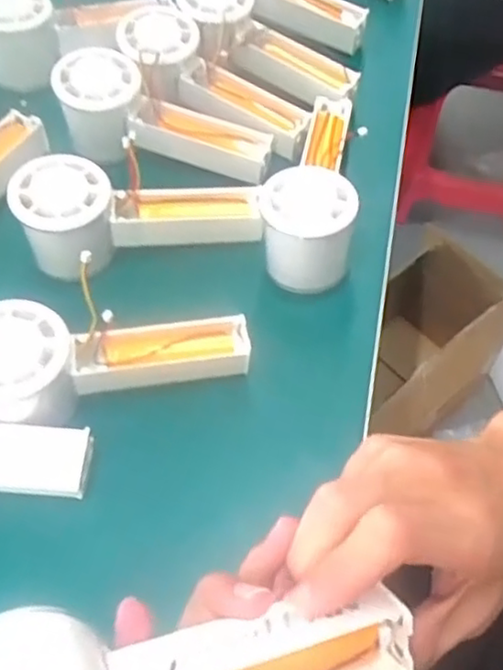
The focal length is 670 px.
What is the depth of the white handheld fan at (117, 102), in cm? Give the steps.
Endpoints: (54, 65), (261, 182)
Physical size ≈ 16.4 cm
Size in pixels = sqrt((261 - 54)^2 + (182 - 65)^2) = 238 px
Depth = focal length * physical size / size in pixels = 670 * 16.4 / 238 = 46.2 cm
